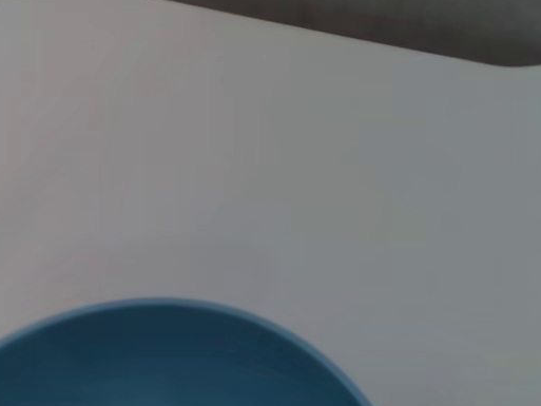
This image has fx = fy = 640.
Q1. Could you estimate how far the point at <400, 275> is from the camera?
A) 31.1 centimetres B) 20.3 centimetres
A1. A)

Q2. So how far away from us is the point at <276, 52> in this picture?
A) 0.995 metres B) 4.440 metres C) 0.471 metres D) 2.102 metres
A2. C)

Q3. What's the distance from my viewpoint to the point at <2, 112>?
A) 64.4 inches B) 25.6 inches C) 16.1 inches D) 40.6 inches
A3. C)

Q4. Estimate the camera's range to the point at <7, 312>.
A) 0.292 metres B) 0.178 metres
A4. A)

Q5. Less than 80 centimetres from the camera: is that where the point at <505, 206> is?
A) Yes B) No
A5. A)

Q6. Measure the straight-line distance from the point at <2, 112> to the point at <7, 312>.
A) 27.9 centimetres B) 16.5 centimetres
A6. B)

